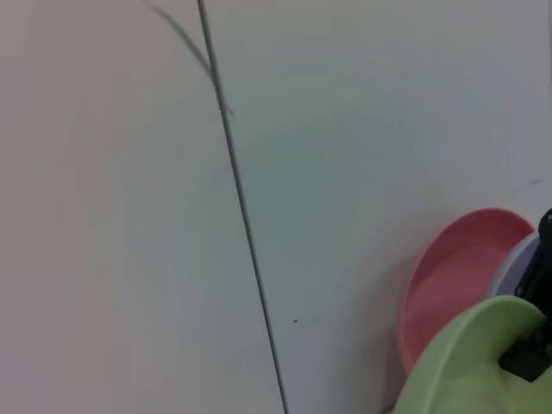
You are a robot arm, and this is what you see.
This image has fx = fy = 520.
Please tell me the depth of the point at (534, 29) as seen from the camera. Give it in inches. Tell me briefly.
About 21.9 inches.
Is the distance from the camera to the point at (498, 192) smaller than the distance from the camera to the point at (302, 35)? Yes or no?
No.
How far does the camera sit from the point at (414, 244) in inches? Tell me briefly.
Somewhere near 20.2 inches.
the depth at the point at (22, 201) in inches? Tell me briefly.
Depth: 13.3 inches.
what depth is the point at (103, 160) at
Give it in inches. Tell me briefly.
Maybe 14.1 inches.
